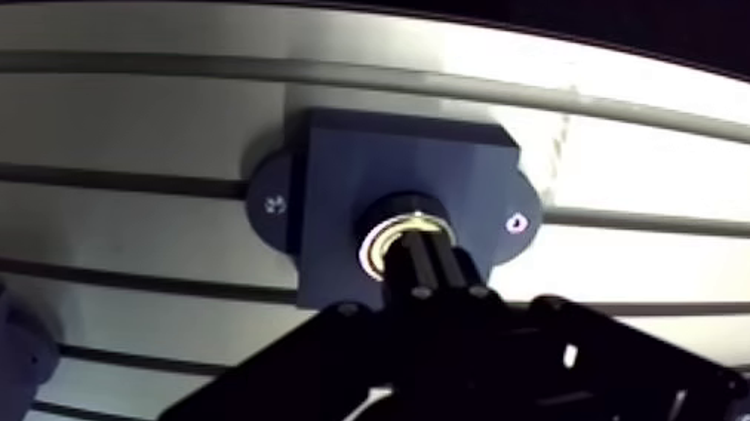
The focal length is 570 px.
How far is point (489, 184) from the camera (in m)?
0.20
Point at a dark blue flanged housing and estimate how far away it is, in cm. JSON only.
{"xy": [334, 189], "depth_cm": 20.0}
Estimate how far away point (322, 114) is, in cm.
20.3
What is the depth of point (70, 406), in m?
0.29
